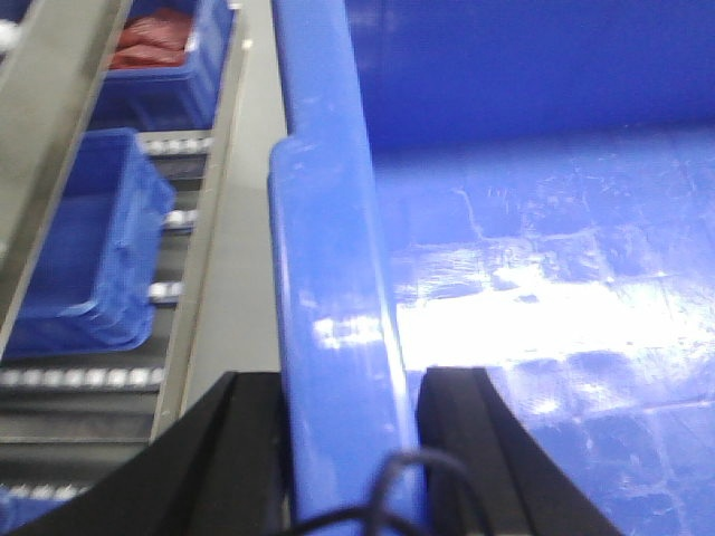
The estimated depth of the spot at pixel column 616, row 409 from the camera is 26.3 cm.
The estimated depth of the spot at pixel column 658, row 503 from the camera is 25.5 cm.
Of the spot at pixel column 272, row 475 and the spot at pixel column 609, row 380, nearest the camera position is the spot at pixel column 272, row 475.
For the spot at pixel column 137, row 321 versus the spot at pixel column 487, row 346, the deeper object is the spot at pixel column 137, row 321.
The spot at pixel column 590, row 371 is at a depth of 26.0 cm.
